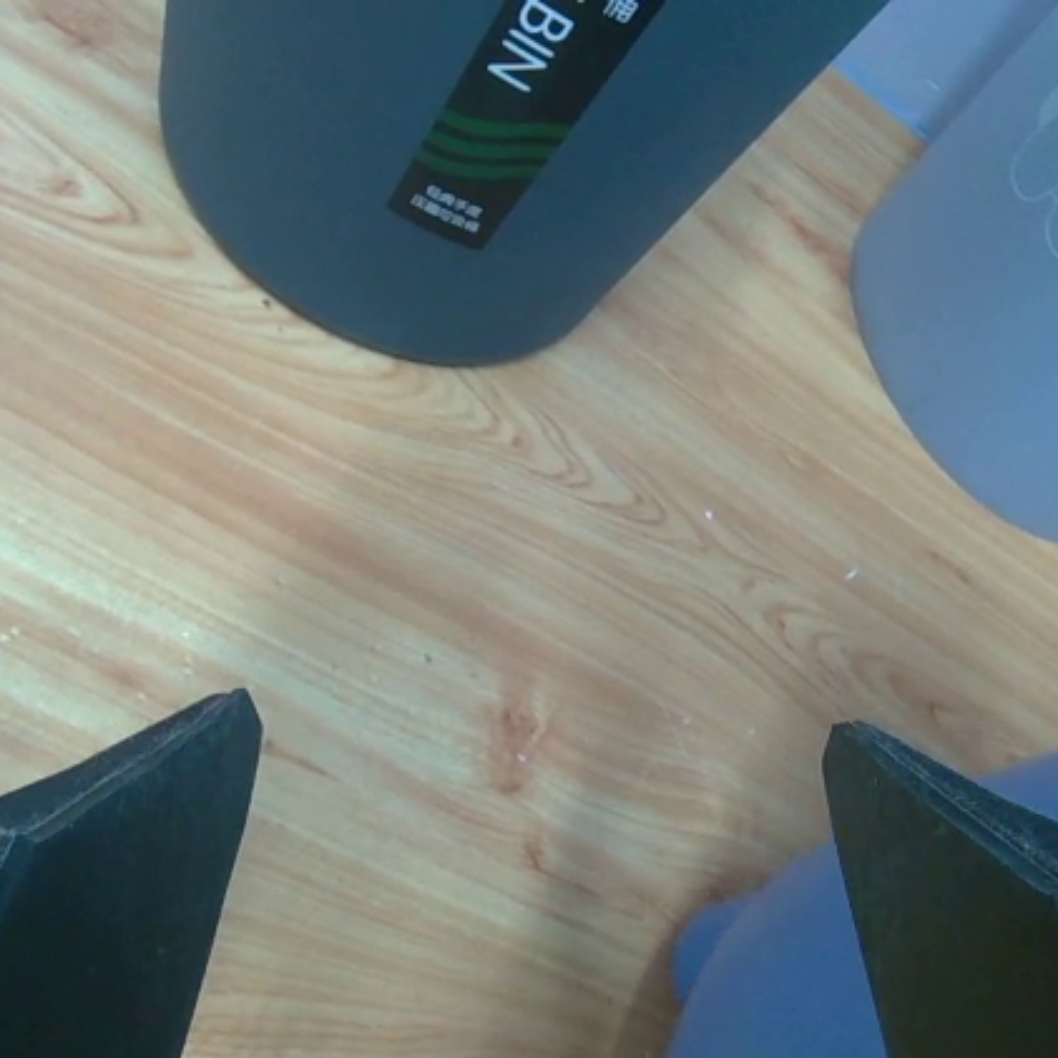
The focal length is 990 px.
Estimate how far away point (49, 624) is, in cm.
23.0
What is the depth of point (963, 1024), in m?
0.099
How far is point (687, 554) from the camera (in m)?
0.331
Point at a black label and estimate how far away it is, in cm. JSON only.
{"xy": [546, 56], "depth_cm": 20.2}
